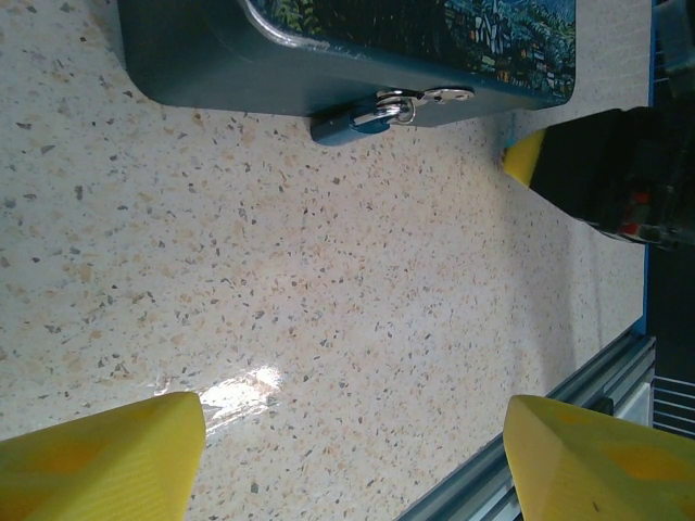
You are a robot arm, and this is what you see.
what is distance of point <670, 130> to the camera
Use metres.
Roughly 0.195 metres.
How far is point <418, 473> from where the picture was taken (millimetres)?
Roughly 251 millimetres.
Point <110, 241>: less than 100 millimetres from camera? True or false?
False.
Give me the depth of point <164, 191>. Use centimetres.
Roughly 14.5 centimetres.
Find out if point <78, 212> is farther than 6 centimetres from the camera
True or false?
True.
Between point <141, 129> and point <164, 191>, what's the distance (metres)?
Roughly 0.021 metres.
